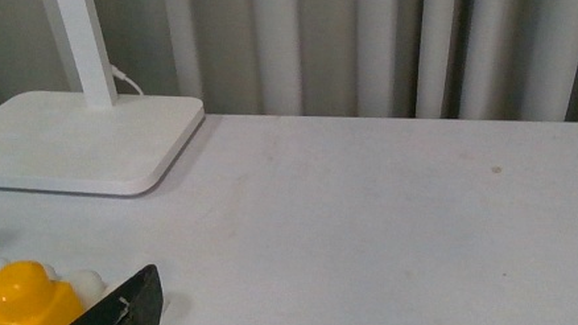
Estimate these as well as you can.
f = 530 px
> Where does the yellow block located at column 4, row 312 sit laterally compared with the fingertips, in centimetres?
Left: 16.3 cm
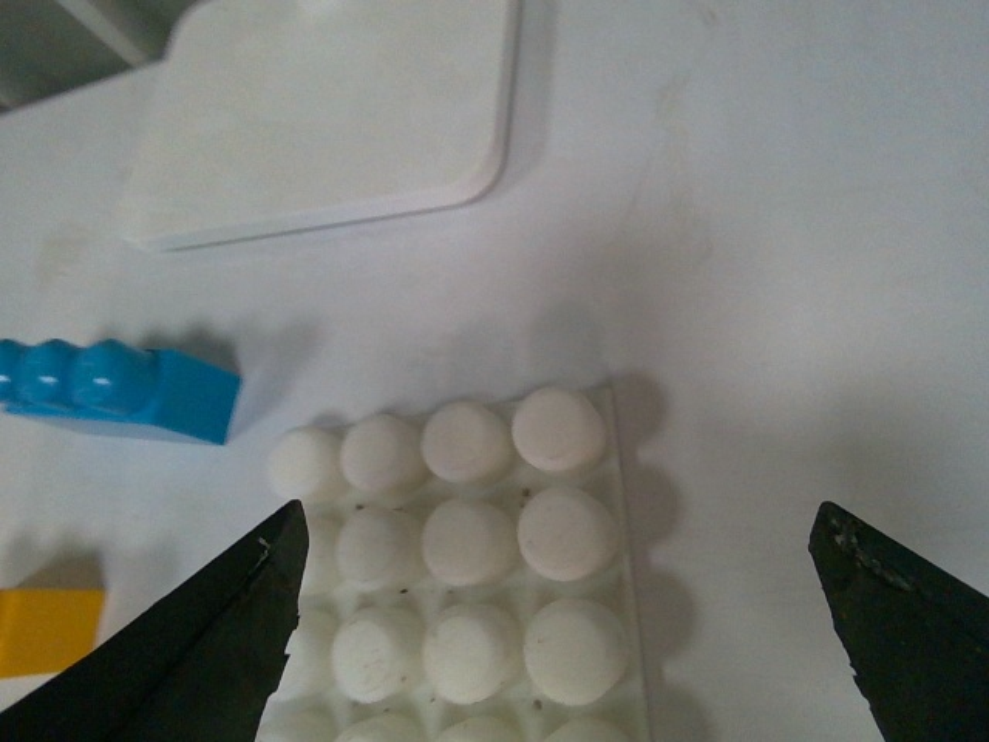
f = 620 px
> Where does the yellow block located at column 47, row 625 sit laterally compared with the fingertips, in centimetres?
Left: 18.1 cm
